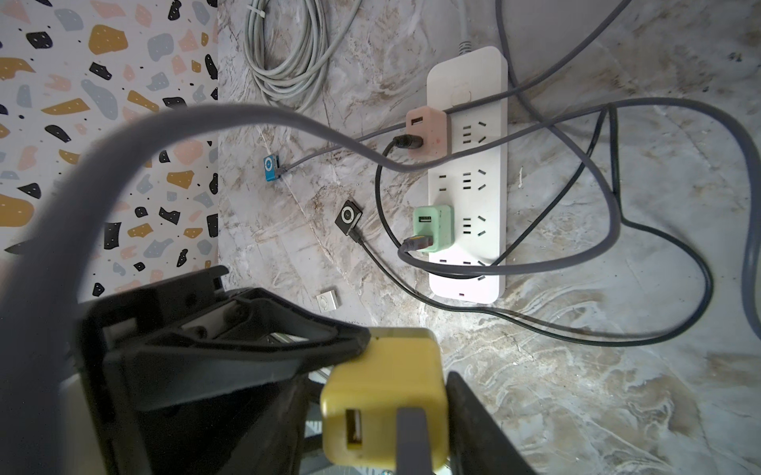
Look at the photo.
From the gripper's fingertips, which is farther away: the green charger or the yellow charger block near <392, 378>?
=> The green charger
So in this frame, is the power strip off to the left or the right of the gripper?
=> Right
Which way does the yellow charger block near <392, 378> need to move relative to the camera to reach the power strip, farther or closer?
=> Farther
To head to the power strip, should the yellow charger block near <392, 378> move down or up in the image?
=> Up
